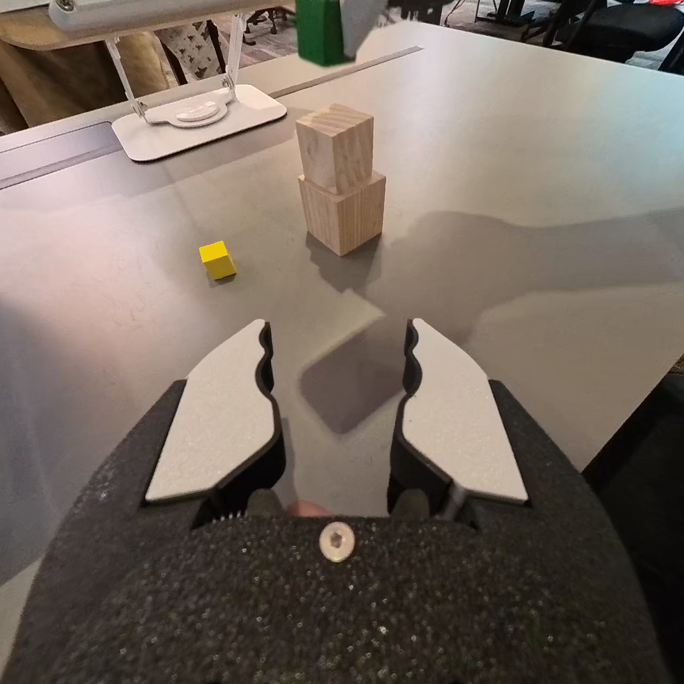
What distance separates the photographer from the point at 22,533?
15.0 cm

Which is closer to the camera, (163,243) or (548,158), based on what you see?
(163,243)

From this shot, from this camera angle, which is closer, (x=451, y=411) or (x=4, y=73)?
(x=451, y=411)

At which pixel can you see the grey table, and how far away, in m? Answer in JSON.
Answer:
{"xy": [518, 155], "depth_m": 0.324}

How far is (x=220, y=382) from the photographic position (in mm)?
88

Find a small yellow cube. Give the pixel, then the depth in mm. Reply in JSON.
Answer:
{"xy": [217, 259], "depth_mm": 230}

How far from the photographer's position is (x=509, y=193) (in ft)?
0.941

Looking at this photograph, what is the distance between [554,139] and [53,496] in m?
0.552

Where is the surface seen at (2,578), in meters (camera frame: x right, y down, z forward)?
(-0.166, 0.116, 0.140)

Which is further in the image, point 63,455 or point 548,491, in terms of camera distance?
point 63,455

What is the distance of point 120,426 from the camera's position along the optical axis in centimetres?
17.9

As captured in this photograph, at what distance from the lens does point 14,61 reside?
2.724 ft

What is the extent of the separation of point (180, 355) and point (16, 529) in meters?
0.119

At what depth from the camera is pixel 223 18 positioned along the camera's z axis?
12.541 ft

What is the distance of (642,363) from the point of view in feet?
0.598

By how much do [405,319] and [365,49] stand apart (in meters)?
0.661

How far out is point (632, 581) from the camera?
48 millimetres

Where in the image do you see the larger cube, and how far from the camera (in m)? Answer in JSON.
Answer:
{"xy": [342, 216], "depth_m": 0.221}

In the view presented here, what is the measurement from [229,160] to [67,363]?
28.8 centimetres

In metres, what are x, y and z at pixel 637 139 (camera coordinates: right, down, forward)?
(0.337, -0.231, 0.327)
